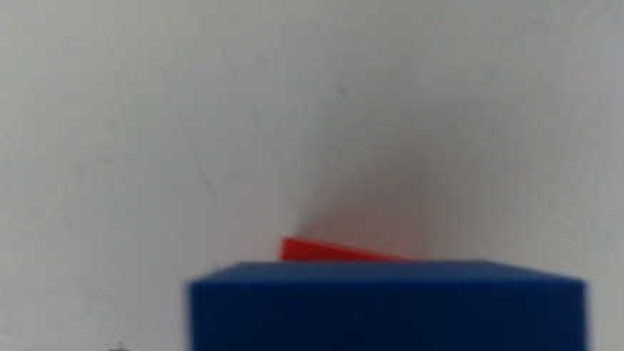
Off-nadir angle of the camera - 7°
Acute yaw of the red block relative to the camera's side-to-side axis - 0°
